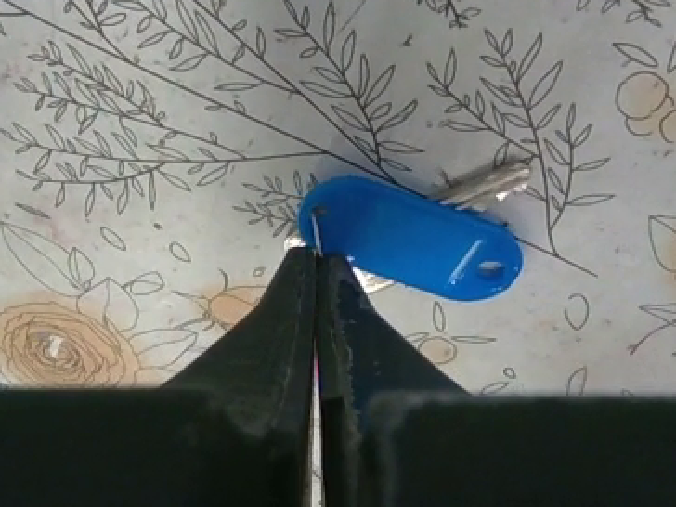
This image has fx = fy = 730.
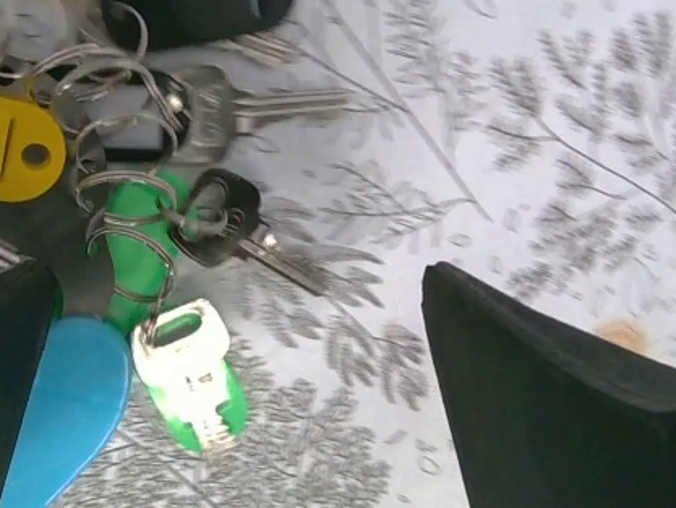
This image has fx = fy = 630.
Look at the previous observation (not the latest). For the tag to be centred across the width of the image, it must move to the left.
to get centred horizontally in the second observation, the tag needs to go right.
